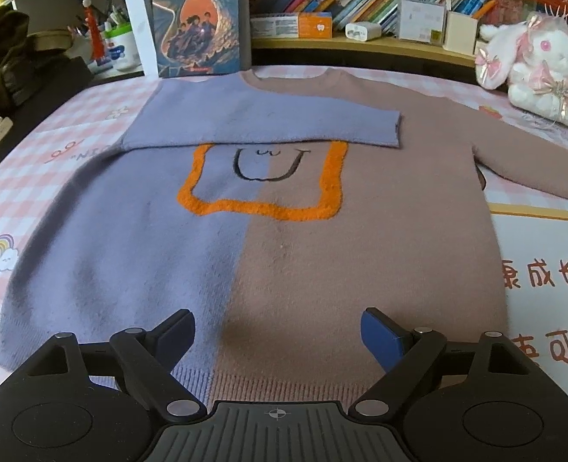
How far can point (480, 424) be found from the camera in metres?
0.048

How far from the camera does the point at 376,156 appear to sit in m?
0.277

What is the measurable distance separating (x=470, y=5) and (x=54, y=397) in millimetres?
685

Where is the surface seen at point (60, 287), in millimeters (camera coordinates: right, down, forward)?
(-169, 42, 199)

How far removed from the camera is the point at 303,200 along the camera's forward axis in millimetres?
243

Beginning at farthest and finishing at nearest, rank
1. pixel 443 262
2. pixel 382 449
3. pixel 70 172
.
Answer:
pixel 70 172 → pixel 443 262 → pixel 382 449

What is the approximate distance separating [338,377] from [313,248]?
3.43 inches

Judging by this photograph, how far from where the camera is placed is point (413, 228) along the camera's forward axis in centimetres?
21.9

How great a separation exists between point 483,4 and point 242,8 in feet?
1.407

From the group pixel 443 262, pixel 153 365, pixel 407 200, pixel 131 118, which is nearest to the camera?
pixel 153 365

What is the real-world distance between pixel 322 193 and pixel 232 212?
0.231ft

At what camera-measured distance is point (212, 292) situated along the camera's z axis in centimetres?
19.2

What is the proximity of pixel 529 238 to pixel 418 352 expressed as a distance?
0.215 m

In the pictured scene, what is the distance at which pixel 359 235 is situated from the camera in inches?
8.59

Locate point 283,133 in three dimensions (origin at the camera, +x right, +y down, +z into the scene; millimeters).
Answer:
(0, -95, 305)

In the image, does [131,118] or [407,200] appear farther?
[131,118]

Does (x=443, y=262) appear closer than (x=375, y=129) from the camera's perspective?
Yes

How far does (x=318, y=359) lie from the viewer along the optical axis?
0.162 meters

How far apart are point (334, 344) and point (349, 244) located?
0.072m

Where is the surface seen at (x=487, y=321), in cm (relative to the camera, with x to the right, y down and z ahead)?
(12.7, 5.6, 16.6)

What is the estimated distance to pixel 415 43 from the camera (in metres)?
0.469

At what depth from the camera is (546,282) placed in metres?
0.184
